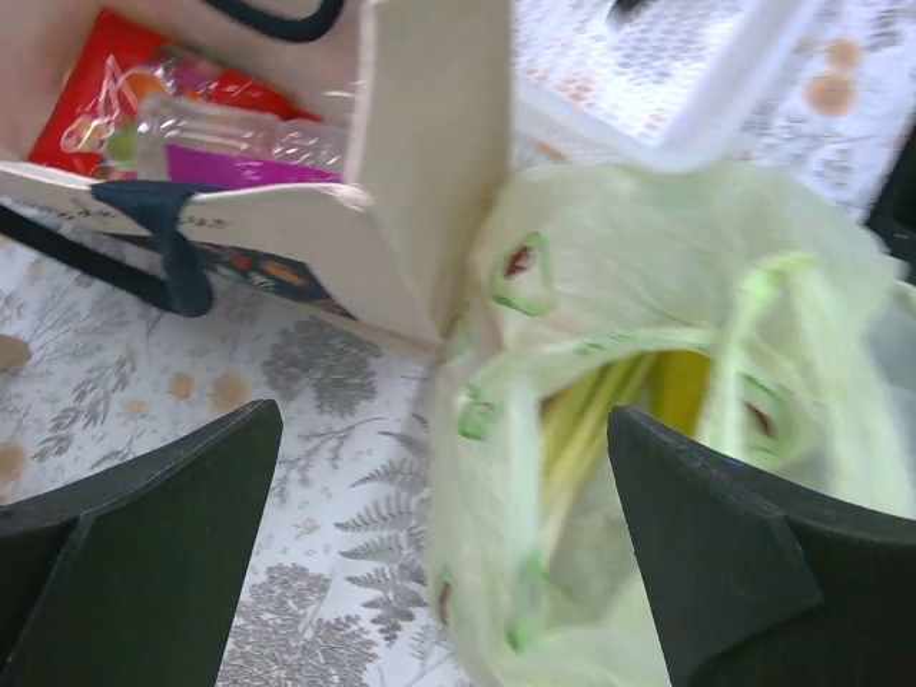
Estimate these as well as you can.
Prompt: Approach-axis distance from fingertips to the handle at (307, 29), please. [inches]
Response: 11.1 inches

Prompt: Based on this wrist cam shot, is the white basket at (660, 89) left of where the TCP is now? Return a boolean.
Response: false

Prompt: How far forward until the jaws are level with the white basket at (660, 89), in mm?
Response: 372 millimeters

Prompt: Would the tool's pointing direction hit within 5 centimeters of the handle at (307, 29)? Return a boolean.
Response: false

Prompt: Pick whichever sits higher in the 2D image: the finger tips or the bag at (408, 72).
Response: the bag at (408, 72)

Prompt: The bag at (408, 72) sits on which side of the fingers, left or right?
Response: left

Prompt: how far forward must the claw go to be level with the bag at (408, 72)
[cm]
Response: 14.6 centimeters

